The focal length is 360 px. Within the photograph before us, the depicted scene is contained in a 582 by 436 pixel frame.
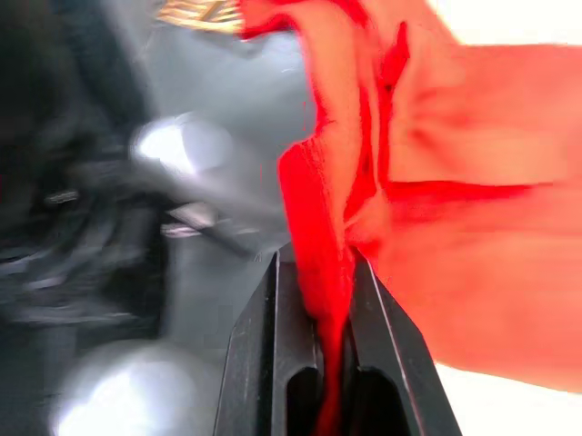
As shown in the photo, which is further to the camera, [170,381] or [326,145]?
[170,381]

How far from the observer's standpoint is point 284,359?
5.8 centimetres

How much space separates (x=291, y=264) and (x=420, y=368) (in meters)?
0.030

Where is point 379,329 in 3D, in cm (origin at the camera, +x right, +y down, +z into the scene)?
(1.6, 2.1, 6.4)

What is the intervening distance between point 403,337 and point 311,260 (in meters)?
0.022

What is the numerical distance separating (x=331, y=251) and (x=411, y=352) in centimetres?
2.3

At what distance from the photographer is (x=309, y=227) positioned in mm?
63

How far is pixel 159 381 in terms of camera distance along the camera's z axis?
27.4 cm

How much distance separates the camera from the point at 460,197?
0.127 metres

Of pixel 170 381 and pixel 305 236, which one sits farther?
pixel 170 381

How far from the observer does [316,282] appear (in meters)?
0.064

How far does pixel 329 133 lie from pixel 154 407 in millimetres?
264

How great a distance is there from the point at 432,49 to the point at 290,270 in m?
0.152

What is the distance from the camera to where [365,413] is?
6.0 centimetres

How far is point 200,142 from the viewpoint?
412mm

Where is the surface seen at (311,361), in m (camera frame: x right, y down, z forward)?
(0.003, 0.024, 0.057)

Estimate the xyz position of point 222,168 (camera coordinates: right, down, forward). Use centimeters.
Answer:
(-8.4, -5.6, 43.5)

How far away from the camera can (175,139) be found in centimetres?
39.7

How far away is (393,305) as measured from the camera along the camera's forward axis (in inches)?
2.76
